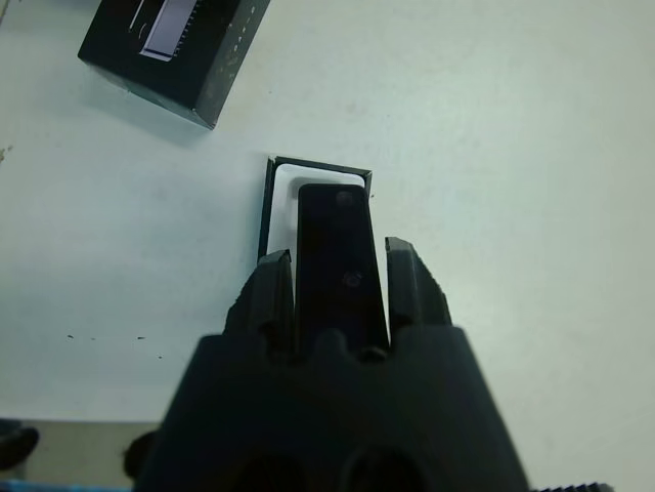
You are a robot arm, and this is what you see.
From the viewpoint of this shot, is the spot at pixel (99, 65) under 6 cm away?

no

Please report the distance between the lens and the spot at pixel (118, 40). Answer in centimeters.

about 12.4 cm

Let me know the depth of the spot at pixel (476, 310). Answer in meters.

about 0.177 m

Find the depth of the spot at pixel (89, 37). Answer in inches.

about 4.8 in

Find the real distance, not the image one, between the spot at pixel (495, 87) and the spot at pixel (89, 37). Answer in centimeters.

about 19.5 cm

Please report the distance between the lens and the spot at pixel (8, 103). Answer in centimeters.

about 14.4 cm

